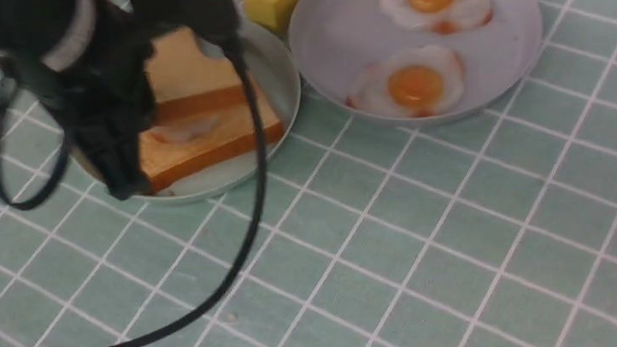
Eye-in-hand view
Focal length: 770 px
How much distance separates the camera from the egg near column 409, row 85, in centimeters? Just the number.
57.5
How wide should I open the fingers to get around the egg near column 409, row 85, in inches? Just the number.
3.1
